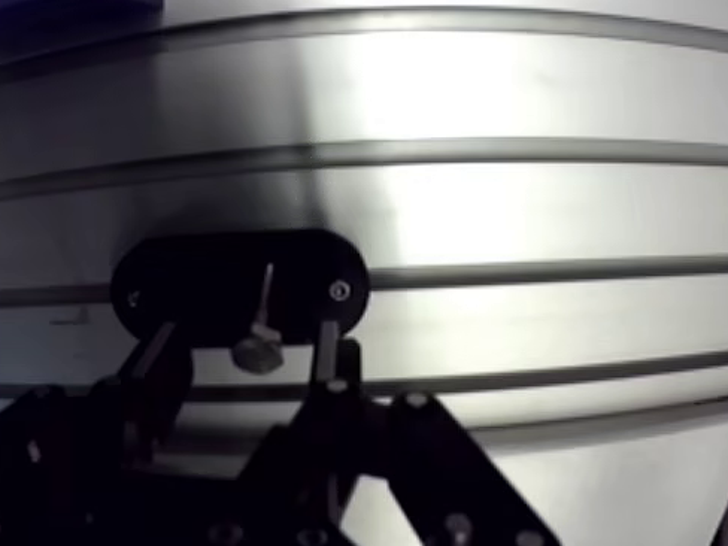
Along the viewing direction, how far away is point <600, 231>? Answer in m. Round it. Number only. 0.22
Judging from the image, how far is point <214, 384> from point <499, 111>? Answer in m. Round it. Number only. 0.16
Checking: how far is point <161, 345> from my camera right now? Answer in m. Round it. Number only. 0.15
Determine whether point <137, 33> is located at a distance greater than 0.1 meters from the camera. Yes
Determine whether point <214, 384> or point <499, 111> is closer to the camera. point <499, 111>
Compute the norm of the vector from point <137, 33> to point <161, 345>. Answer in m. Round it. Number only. 0.12
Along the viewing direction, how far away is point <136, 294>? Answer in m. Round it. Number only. 0.21
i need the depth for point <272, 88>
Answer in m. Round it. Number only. 0.20
